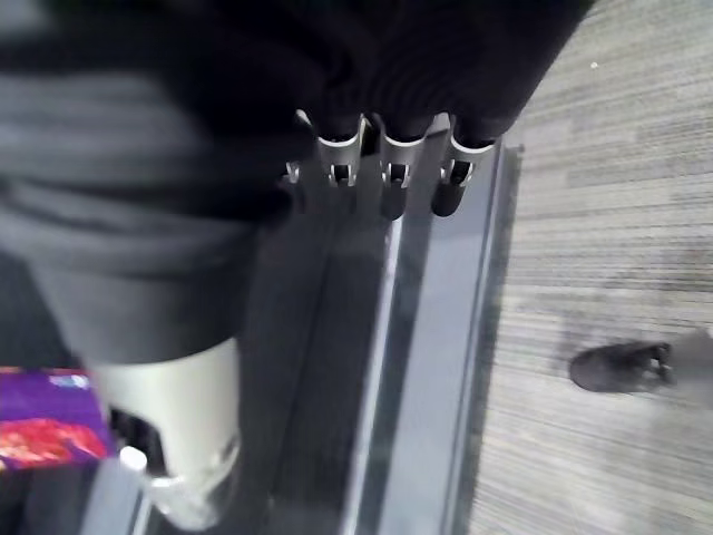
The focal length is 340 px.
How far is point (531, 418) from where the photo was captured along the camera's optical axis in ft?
1.758

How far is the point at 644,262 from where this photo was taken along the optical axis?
489 mm

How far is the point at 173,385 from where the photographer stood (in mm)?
127

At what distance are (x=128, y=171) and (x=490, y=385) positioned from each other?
0.622 meters

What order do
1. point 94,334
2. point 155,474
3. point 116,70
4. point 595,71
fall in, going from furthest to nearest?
point 595,71 > point 155,474 > point 94,334 > point 116,70

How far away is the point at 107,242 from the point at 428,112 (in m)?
0.088

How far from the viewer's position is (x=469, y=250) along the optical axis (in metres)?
0.504

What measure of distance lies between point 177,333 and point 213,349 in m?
0.018

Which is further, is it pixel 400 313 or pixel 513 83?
pixel 400 313

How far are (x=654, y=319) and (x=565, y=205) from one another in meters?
0.214

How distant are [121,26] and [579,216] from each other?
649mm

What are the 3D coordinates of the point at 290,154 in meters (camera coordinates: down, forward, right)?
(-0.035, 0.093, -0.016)

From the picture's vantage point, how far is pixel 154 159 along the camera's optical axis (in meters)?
0.077

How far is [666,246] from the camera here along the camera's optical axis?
0.476 m

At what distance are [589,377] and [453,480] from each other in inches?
9.74

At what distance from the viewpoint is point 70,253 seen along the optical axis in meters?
0.090

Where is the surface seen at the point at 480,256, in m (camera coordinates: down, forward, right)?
(-0.035, 0.491, 0.194)

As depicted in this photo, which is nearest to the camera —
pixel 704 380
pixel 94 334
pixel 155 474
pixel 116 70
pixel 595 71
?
pixel 116 70

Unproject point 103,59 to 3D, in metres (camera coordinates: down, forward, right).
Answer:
(-0.040, 0.061, -0.044)

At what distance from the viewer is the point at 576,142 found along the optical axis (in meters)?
0.572

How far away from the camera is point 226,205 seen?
9.3cm

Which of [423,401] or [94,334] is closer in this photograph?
[94,334]

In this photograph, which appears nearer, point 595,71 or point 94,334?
point 94,334
